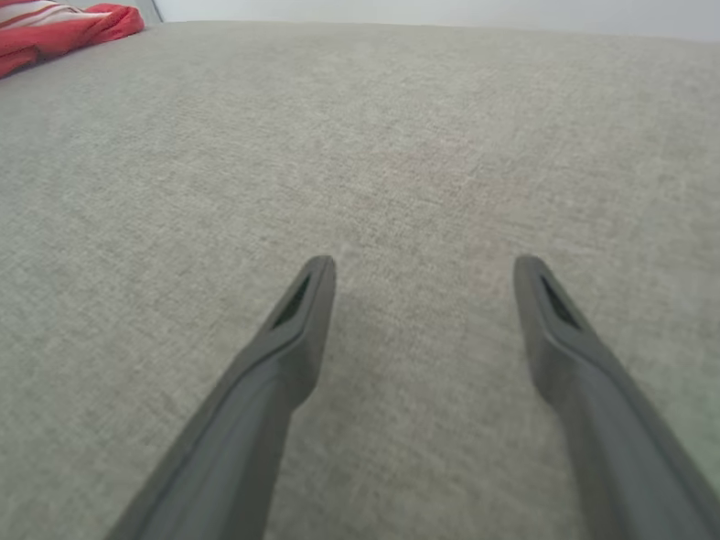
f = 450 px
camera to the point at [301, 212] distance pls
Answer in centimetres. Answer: 14.4 centimetres
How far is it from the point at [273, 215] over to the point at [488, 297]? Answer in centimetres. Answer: 7.5 centimetres
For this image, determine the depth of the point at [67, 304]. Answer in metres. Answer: 0.136 metres
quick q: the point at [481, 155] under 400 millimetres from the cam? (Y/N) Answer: Y
